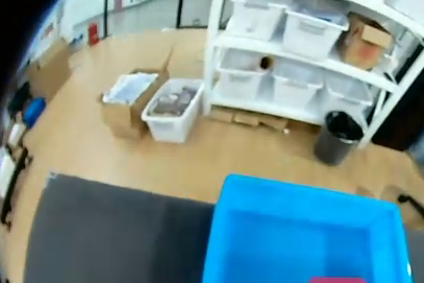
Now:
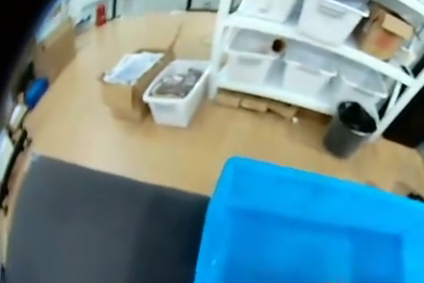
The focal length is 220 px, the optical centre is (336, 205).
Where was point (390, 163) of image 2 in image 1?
[379, 167]
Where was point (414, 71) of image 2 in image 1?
[396, 77]
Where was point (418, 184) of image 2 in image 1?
[408, 185]
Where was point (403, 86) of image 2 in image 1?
[387, 92]
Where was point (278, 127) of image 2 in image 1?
[271, 139]
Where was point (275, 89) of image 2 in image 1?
[265, 103]
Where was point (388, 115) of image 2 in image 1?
[374, 121]
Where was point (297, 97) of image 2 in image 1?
[286, 110]
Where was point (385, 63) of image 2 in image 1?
[368, 72]
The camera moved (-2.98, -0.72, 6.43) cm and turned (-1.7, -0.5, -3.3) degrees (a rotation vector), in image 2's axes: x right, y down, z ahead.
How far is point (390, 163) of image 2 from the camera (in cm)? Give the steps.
Same point in image 1: (379, 167)
Lens distortion: small
Corrected for the turn = (379, 167) rotated by (1.7, 0.5, 3.3) degrees = (384, 163)
Disparity in x = 384 - 390 = -6 px, too small to triangulate
Depth by eye ≈ 149.7 cm
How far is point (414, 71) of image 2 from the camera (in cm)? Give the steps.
Same point in image 1: (396, 77)
Lens distortion: too large to triangulate
Depth by eye ≈ 124.1 cm
